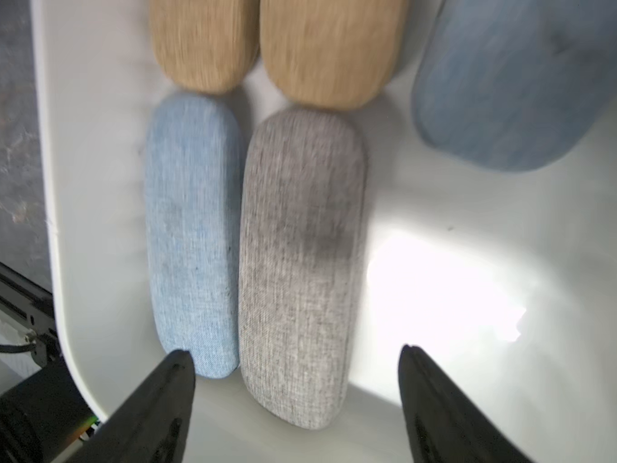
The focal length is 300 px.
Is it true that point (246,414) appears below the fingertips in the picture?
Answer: yes
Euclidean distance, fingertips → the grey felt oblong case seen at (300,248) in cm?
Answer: 5.4 centimetres
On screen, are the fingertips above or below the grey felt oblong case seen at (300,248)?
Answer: below
